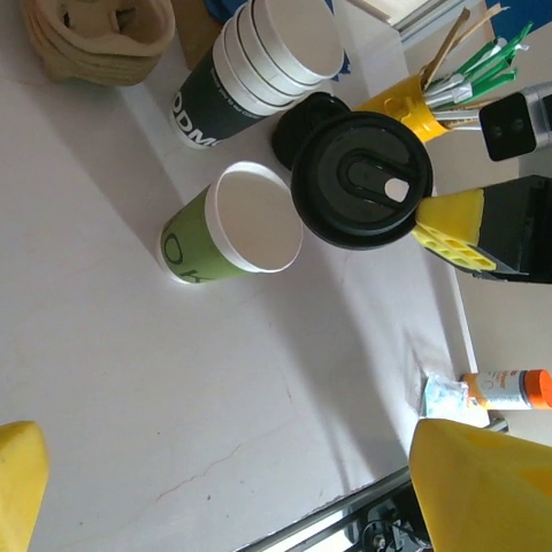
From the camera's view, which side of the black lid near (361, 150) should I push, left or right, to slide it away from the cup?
left
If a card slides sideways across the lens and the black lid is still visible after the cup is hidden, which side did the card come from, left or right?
left
